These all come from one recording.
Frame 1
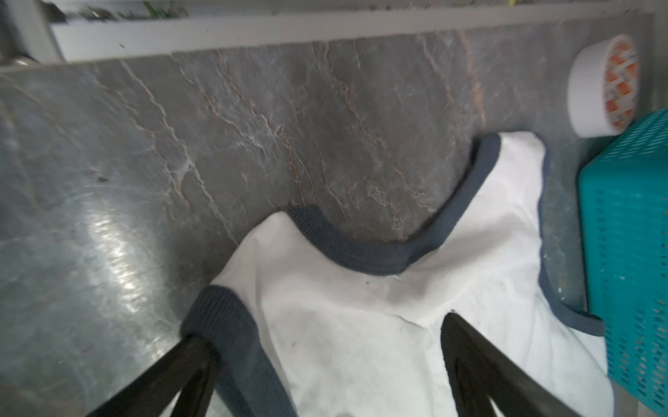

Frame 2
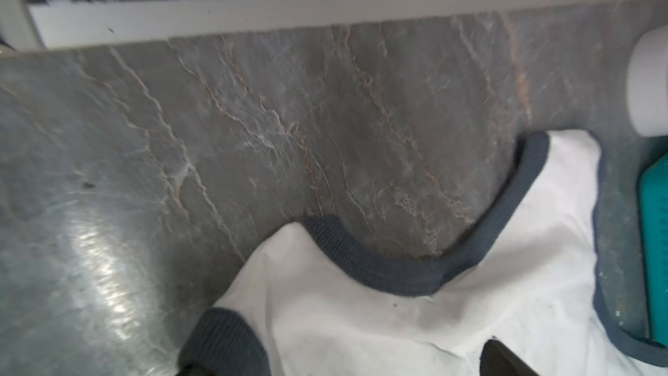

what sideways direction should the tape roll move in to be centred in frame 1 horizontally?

left

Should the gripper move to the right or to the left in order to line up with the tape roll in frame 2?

right

